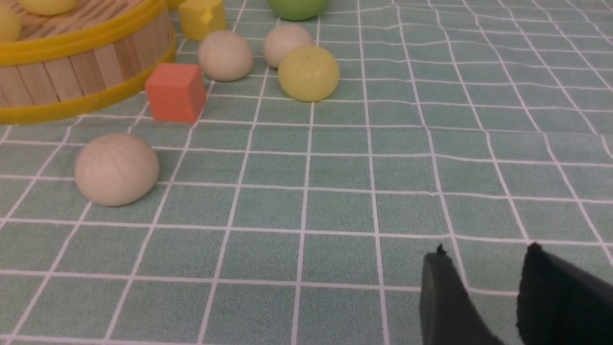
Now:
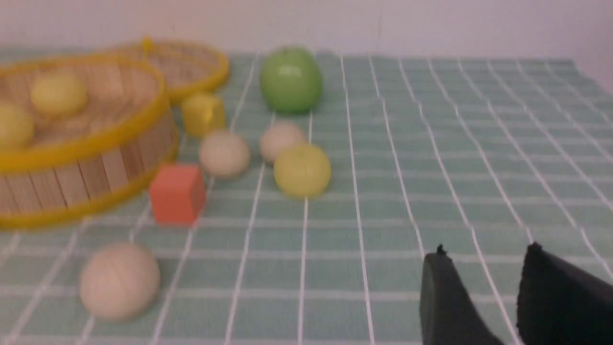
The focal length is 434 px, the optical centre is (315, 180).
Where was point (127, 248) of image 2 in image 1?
[123, 135]
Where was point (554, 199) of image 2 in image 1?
[575, 107]
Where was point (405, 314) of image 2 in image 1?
[412, 210]
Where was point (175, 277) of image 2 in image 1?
[175, 171]
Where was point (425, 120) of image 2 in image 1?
[442, 28]
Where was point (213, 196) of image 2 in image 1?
[214, 97]
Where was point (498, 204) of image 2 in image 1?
[515, 110]
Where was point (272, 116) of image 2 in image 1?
[276, 21]
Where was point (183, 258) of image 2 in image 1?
[183, 152]
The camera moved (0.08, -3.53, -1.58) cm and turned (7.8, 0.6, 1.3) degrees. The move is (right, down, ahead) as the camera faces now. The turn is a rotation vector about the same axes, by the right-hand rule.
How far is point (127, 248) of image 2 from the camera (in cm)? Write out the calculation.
Same point in image 1: (123, 135)
Lens distortion: small
Corrected for the turn = (123, 135) rotated by (-7.8, -0.6, -1.3) degrees = (118, 199)
Shift in y = 199 - 248 = -49 px
Pixels from centre = 199 - 180 = 19 px
Depth = (focal length * move down - pixels from centre * move ahead) / shift = (434 * (-3.53) - 19 * (-1.58)) / (-49) = (-1532.02 - (-30.02)) / (-49) = -1502 / (-49) = 30.7 cm
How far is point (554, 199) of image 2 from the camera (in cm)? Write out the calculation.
Same point in image 1: (575, 107)
Lens distortion: small
Corrected for the turn = (575, 107) rotated by (-7.8, -0.6, -1.3) degrees = (564, 161)
Shift in y = 161 - 199 = -38 px
Pixels from centre = 161 - 180 = -19 px
Depth = (focal length * move down - pixels from centre * move ahead) / shift = (434 * (-3.53) - (-19) * (-1.58)) / (-38) = (-1532.02 - 30.02) / (-38) = -1562.04 / (-38) = 41.1 cm
